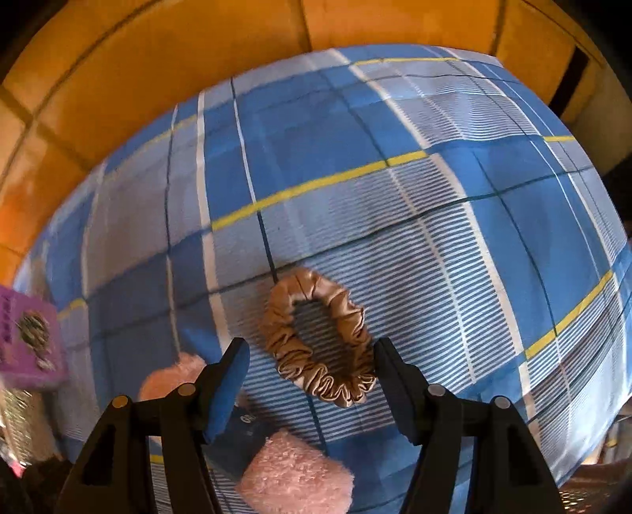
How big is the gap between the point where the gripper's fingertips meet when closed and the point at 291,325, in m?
0.015

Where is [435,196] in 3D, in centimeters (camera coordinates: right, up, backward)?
(8.3, 5.3, -14.2)

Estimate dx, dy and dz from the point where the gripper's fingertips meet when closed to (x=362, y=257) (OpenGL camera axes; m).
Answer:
(0.029, 0.047, -0.012)

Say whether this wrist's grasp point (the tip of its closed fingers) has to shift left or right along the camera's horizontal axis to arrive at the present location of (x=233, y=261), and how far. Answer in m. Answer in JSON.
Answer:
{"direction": "left", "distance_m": 0.052}

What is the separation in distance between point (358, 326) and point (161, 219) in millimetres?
179

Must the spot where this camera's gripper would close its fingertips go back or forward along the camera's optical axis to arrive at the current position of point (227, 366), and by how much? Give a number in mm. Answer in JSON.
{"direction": "back", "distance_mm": 39}

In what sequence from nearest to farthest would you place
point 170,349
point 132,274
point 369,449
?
1. point 369,449
2. point 170,349
3. point 132,274

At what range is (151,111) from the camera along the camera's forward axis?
0.231 metres

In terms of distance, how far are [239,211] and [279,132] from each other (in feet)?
0.262

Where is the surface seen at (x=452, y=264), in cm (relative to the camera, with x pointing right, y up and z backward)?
(8.5, 0.7, -12.9)

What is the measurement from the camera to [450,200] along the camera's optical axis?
13.9 centimetres

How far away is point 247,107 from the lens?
0.644 feet

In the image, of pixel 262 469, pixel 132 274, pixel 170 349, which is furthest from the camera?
pixel 132 274

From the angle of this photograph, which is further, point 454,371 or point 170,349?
point 170,349

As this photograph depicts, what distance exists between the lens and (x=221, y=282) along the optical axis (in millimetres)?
152

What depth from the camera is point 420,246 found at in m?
0.136

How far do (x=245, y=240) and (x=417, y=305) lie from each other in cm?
11.5

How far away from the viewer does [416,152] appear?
153 millimetres

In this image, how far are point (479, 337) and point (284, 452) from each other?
0.405ft

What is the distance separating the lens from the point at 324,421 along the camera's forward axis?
0.393ft

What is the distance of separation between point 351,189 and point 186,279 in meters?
0.131

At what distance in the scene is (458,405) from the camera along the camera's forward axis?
0.201 ft

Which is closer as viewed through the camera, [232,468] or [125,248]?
[232,468]

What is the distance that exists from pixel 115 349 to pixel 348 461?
0.661ft

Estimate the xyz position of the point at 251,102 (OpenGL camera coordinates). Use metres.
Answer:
(-0.062, 0.177, -0.198)

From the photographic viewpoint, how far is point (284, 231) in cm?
15.3
